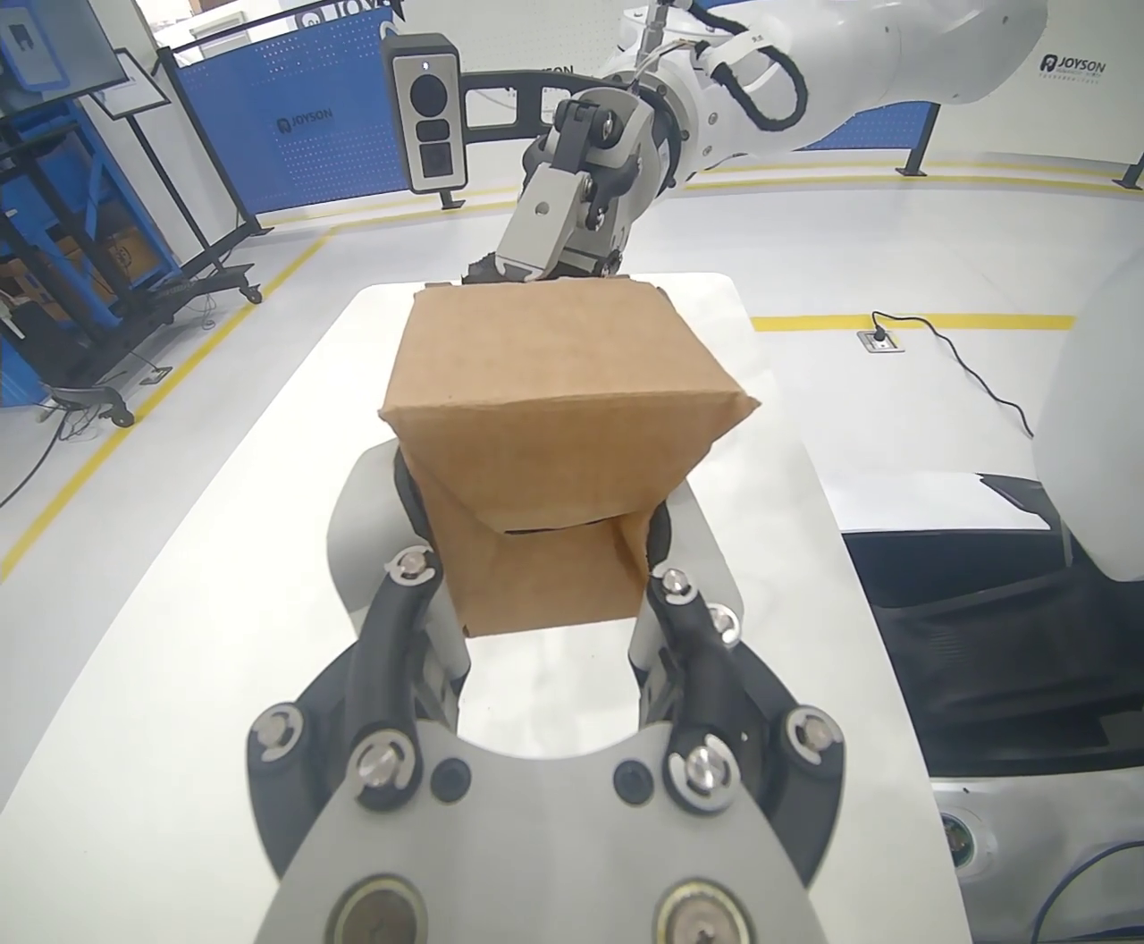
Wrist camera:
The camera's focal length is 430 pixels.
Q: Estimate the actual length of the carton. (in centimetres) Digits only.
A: 10.3
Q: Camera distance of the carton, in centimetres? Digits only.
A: 8.9
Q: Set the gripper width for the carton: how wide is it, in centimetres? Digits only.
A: 6.7
